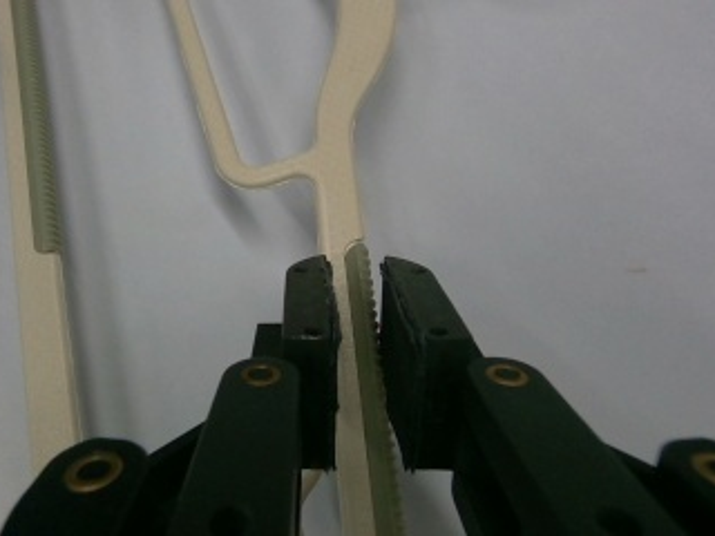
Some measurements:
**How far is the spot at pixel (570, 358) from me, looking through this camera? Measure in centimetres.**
12.6 cm.

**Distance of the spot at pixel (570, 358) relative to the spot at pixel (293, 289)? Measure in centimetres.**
7.7 cm.

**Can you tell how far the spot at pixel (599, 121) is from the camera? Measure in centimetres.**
15.5 cm.

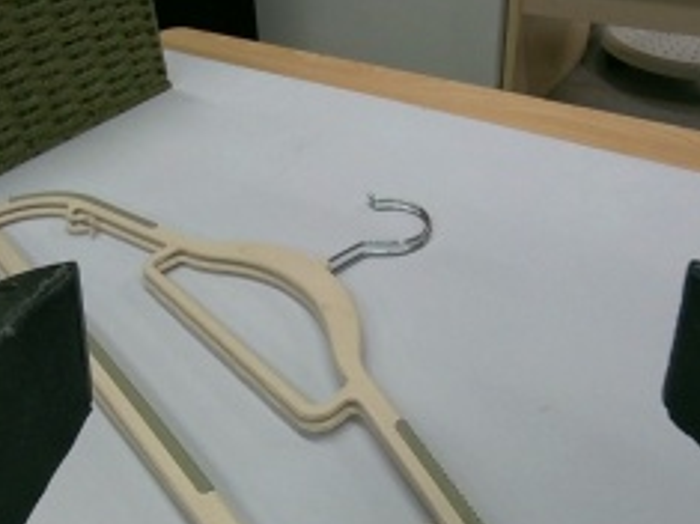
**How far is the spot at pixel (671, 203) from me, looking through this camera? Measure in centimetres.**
38.3 cm.

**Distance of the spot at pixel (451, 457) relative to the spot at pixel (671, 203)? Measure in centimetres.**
22.0 cm.

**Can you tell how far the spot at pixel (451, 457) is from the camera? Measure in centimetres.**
26.1 cm.

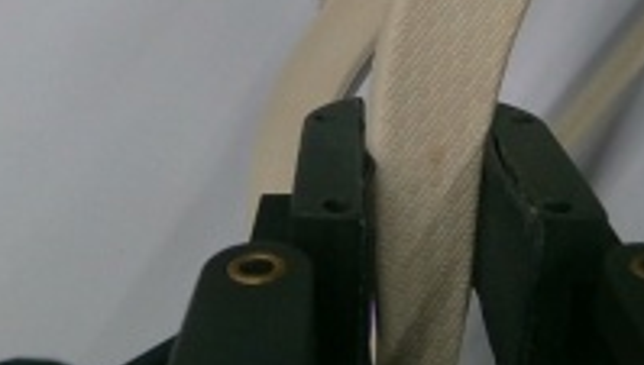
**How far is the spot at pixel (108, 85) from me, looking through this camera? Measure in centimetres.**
18.9 cm.

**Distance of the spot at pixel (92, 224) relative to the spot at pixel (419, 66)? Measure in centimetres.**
11.9 cm.

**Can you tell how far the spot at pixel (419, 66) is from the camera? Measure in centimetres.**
7.9 cm.

